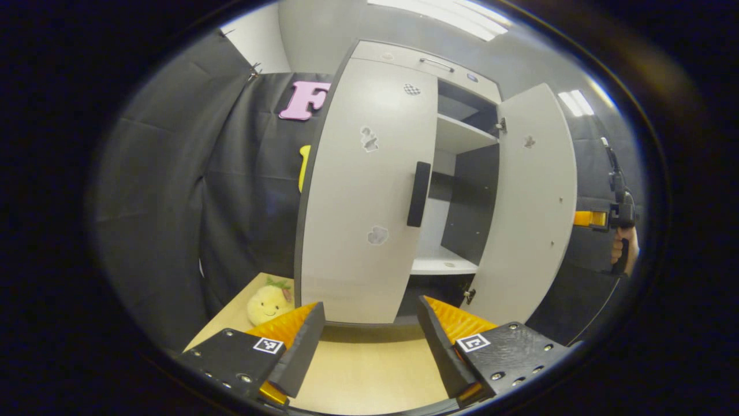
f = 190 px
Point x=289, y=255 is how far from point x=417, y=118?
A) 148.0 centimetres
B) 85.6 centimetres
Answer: B)
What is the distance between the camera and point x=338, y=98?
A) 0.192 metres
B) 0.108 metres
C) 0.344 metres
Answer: C)
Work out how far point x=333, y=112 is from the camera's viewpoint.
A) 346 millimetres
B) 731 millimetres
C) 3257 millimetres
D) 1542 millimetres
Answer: A)
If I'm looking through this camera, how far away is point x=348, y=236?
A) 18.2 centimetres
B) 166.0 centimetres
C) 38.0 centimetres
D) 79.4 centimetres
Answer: C)
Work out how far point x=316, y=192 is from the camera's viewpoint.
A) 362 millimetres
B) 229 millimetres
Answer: A)
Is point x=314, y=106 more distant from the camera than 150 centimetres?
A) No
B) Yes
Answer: A)
